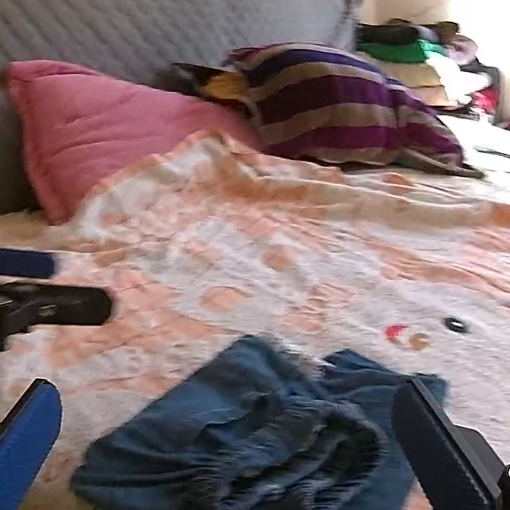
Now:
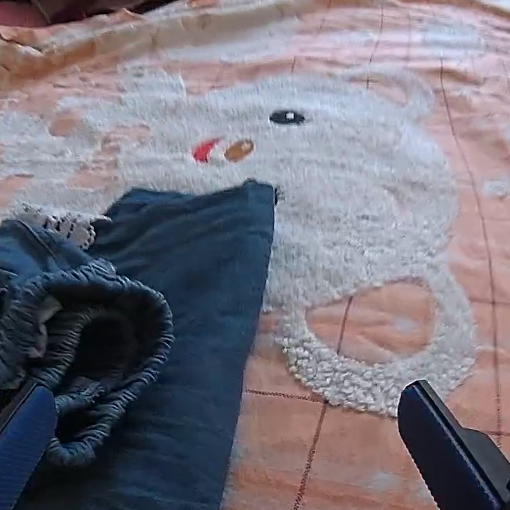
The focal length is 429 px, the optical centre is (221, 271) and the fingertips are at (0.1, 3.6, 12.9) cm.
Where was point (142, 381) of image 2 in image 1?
[362, 485]
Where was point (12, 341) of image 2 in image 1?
[295, 437]
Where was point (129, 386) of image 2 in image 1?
[352, 485]
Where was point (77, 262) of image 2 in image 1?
[314, 393]
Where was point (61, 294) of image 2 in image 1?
[331, 418]
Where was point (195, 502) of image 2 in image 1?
out of view
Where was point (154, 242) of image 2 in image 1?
[365, 396]
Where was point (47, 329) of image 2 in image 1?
[314, 437]
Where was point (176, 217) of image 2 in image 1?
[382, 384]
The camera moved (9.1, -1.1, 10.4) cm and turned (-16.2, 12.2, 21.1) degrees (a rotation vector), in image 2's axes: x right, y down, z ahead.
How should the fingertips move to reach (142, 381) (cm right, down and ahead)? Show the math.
Same point in image 1: (362, 485)
Lens distortion: too large to triangulate
Depth ~ 15.9 cm
Right of the camera = (x - centre x) * depth / focal length = (142 - 221) * 15.9 / 429 = -2.9 cm
Down from the camera = (y - centre y) * depth / focal length = (381 - 271) * 15.9 / 429 = 4.1 cm
From the fingertips = (right, down, depth) - fingertips = (-2.9, 4.1, 15.9) - (0.1, 3.6, 12.9) = (-3.0, 0.5, 3.0) cm
Between the fingers? no
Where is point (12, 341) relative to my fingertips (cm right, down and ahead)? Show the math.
Same point in image 1: (295, 437)
Lens distortion: too large to triangulate
Depth ~ 14.9 cm
Right of the camera ~ -8.0 cm
Down from the camera ~ 2.7 cm
From the fingertips = (right, down, depth) - fingertips = (-8.0, 2.7, 14.9) - (0.1, 3.6, 12.9) = (-8.1, -0.9, 2.0) cm
Between the fingers? no
